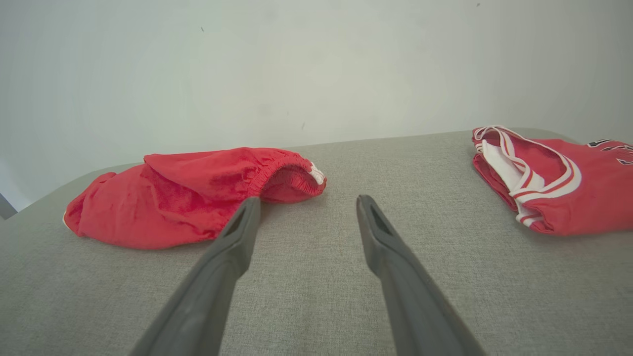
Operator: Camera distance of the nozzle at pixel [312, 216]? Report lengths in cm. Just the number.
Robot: Nozzle not found
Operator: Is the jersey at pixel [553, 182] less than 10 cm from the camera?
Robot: No
